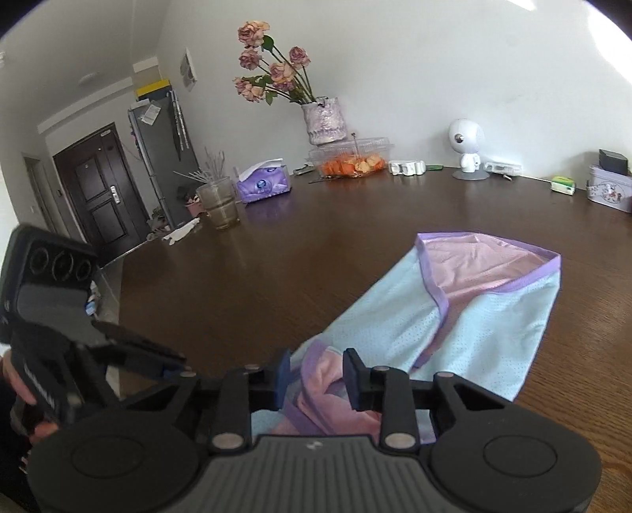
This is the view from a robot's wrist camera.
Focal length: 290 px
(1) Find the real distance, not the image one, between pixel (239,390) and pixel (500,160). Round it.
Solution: about 72 cm
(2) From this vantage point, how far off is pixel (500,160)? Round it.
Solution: about 54 cm
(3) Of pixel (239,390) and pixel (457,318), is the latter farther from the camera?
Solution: yes
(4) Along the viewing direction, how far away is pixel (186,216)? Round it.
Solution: about 291 cm
